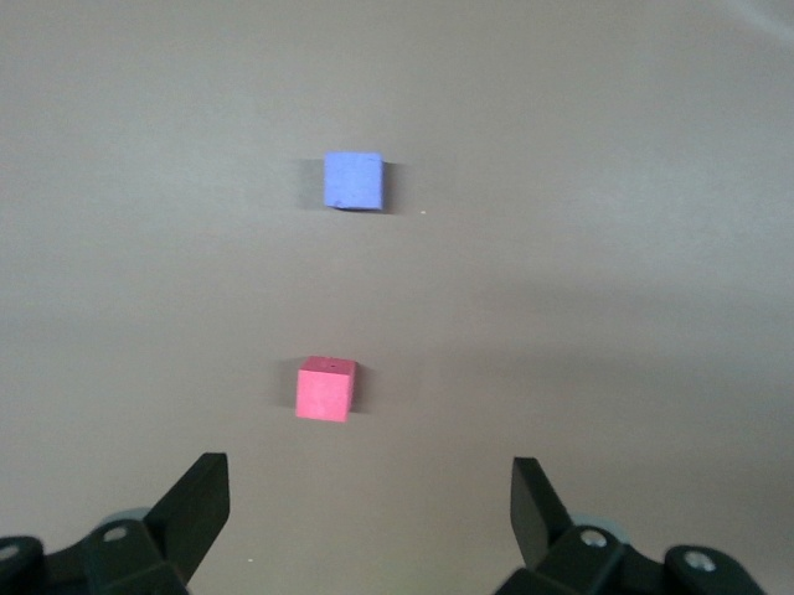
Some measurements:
> If y counts upward from the bottom of the image, does min(y of the small matte red-pink foam cube at (326, 378), y of the small matte purple-blue foam cube at (354, 174)) equal the y of the small matte red-pink foam cube at (326, 378)?
yes
> For a loop over y counting up from 0 in top-left-origin pixel coordinates, which is reached first, the small matte purple-blue foam cube at (354, 174) or the small matte red-pink foam cube at (326, 378)?
the small matte purple-blue foam cube
